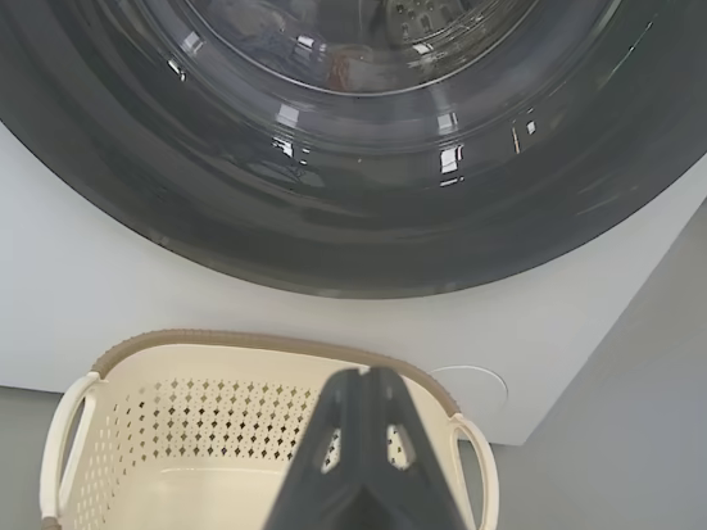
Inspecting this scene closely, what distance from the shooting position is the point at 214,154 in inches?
15.02

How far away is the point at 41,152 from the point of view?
1.204 ft

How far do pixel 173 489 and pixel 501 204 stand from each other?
1.191 ft

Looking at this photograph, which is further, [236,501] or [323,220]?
[236,501]

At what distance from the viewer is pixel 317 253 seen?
409mm

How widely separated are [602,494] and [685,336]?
1.199 ft

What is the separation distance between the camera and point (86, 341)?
0.509 m

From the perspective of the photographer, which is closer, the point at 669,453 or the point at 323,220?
the point at 323,220

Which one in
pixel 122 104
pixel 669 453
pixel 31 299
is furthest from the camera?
pixel 669 453

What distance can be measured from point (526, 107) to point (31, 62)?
27.9 cm

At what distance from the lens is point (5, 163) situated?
0.403m

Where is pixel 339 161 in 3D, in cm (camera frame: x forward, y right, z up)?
(39.3, -0.9, 6.4)

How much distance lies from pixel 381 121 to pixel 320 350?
7.88 inches

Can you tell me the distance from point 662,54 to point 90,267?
1.301 feet

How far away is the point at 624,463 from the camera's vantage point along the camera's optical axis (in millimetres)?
666

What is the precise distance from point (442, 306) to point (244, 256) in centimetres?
17.2

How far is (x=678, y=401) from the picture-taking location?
770 millimetres

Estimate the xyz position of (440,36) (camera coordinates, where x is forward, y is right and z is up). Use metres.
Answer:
(0.391, 0.054, 0.142)

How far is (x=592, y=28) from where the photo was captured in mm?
355

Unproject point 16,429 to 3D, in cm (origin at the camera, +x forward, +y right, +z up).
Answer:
(53.7, -28.4, -13.9)

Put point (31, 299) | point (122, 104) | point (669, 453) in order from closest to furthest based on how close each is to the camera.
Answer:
point (122, 104)
point (31, 299)
point (669, 453)

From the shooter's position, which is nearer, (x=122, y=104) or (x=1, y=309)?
(x=122, y=104)

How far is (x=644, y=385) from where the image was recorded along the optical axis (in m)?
0.779
